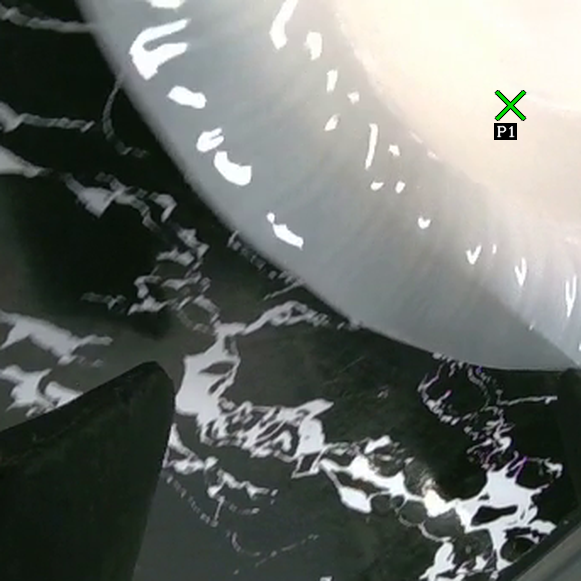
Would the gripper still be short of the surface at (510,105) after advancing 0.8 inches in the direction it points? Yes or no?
yes
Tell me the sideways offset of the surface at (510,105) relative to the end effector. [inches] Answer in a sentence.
The lateral offset of the surface at (510,105) from the gripper fingertips is 1.2 inches to the right.
